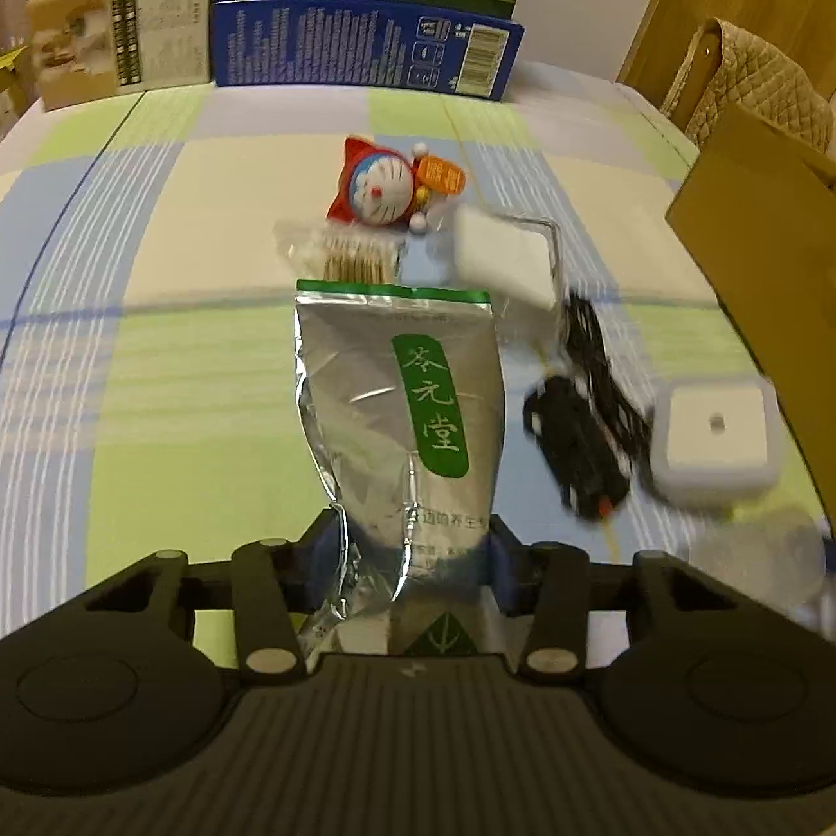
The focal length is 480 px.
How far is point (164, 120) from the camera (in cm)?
30.7
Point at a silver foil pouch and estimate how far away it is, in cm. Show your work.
Pixel: (399, 370)
Edges: (318, 472), (497, 469)
Size in pixels = √((497 − 318)² + (472 − 469)²) = 179 px
Physical size ≈ 5.3 cm
Distance from the camera = focal length × physical size / size in pixels = 480 × 5.3 / 179 = 14.2 cm
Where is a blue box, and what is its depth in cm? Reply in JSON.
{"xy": [263, 42], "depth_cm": 31.7}
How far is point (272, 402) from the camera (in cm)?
20.3
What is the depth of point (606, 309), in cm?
27.4
